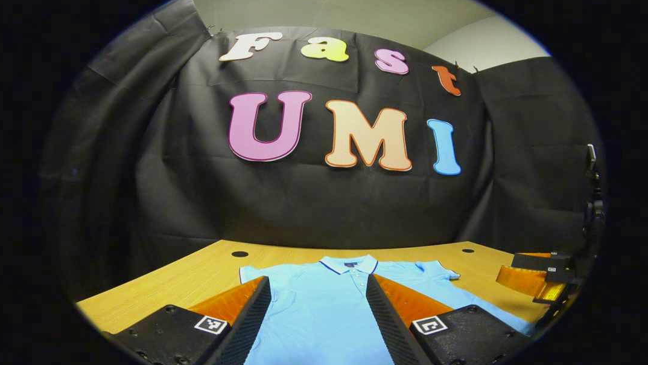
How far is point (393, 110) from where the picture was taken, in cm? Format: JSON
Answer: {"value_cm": 69.3}
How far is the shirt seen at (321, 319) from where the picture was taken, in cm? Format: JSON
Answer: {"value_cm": 22.9}
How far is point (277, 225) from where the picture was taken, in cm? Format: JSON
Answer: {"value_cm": 64.8}
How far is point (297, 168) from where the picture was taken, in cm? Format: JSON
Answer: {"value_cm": 66.0}
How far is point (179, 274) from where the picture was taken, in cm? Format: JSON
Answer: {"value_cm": 30.4}
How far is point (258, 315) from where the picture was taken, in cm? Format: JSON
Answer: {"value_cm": 8.9}
